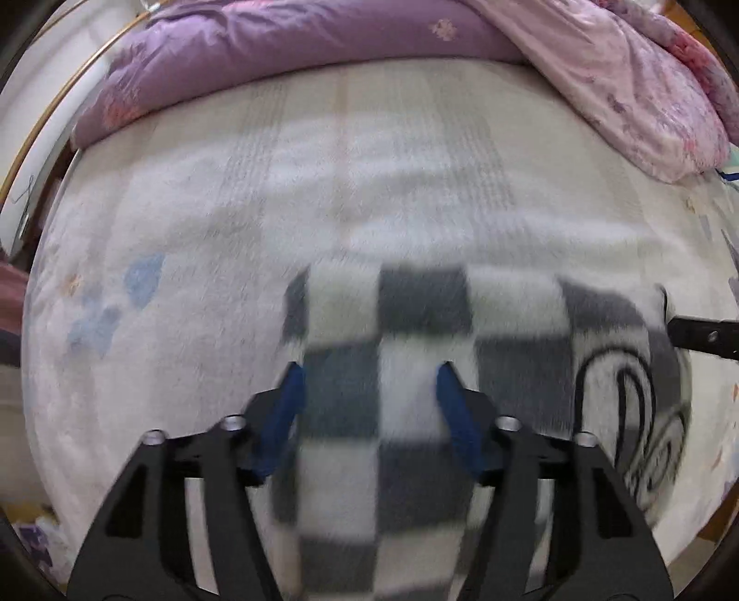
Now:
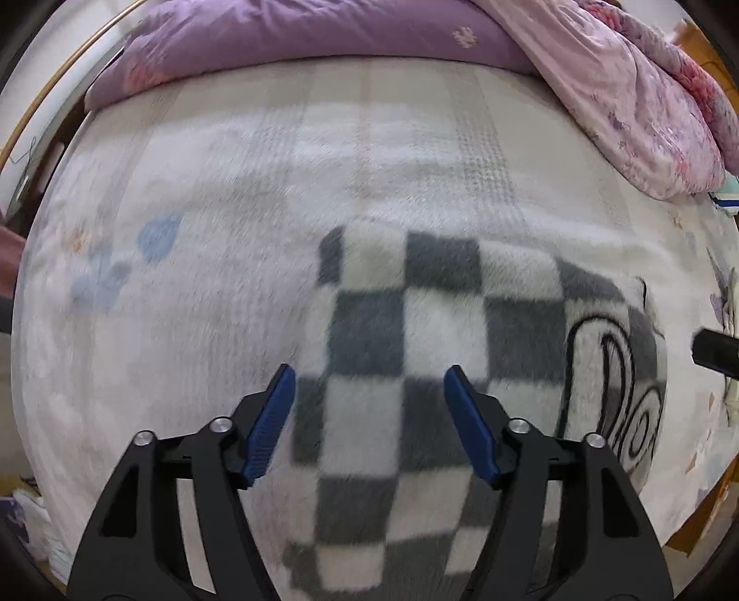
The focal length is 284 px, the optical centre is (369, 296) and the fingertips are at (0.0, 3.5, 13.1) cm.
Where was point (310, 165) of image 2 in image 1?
[285, 191]
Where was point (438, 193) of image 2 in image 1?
[427, 208]
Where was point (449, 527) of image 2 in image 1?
[444, 575]
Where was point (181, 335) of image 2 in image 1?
[171, 380]
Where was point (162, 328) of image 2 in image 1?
[153, 374]
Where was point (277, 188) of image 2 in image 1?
[252, 220]
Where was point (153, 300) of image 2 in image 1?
[143, 345]
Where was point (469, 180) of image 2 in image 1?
[461, 188]
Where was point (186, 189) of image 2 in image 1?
[165, 227]
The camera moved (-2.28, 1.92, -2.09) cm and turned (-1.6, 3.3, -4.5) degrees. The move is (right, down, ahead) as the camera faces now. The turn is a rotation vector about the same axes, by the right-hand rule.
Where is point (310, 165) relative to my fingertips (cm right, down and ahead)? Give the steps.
Same point in image 1: (285, 191)
Lens distortion: small
With the camera's turn undone = (285, 191) rotated by (1.6, -3.3, 4.5) degrees = (275, 173)
Disparity in x = 275 − 310 = -35 px
Pixels from centre = 275 − 369 = -94 px
Depth = (focal length × move right − pixels from centre × move ahead) / disparity = (284 × (-2.28) − (-94) × (-2.09)) / (-35) = (-647.52 − 196.46) / (-35) = -843.98 / (-35) = 24.1 cm
Right of the camera ≈ -5.6 cm
Down from the camera ≈ -12.3 cm
Offset = (right, down, depth) − fingertips = (-5.6, -12.3, 24.1) − (0.0, 3.5, 13.1) = (-5.6, -15.8, 11.0) cm
If I closed now, would that point be between the fingertips? no
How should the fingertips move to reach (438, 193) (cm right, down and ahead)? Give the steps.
Same point in image 1: (427, 208)
Lens distortion: too large to triangulate
Depth ≈ 24.3 cm
Right of the camera ≈ 6.3 cm
Down from the camera ≈ -9.4 cm
Offset = (right, down, depth) − fingertips = (6.3, -9.4, 24.3) − (0.0, 3.5, 13.1) = (6.3, -12.9, 11.2) cm
If I closed now, would that point be between the fingertips? no
